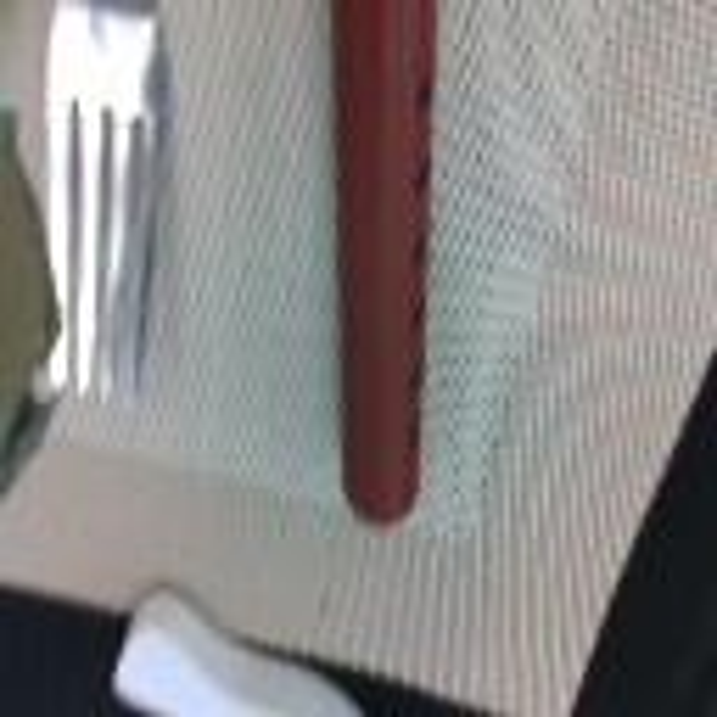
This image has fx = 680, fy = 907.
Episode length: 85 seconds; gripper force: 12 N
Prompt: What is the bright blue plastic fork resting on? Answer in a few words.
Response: The fork is silver, on a woven mat.

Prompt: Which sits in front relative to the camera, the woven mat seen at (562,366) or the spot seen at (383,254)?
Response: the spot seen at (383,254)

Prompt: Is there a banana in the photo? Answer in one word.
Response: No

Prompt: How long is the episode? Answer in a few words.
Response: 85 seconds

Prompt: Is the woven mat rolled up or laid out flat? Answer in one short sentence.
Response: The woven mat is laid out flat.

